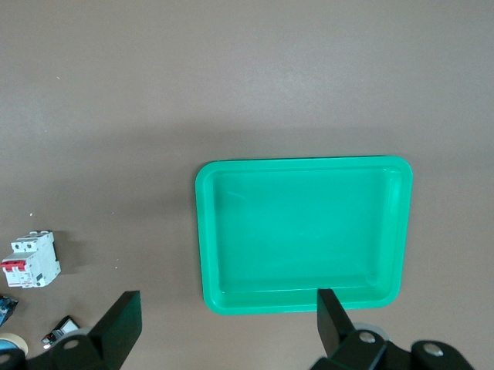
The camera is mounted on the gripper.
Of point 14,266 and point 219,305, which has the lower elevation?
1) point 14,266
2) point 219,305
2) point 219,305

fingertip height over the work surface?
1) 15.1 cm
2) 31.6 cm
2) 31.6 cm

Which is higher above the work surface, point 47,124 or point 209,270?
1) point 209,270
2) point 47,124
1) point 209,270

